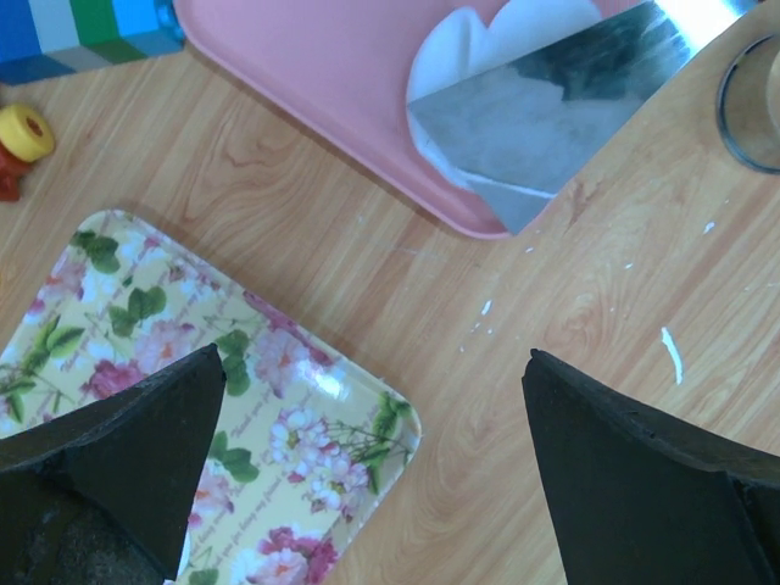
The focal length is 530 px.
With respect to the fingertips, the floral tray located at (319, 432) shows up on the left side of the frame.
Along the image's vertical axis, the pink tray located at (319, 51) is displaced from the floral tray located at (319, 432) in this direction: up.
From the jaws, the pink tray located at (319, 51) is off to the left as seen in the photo.
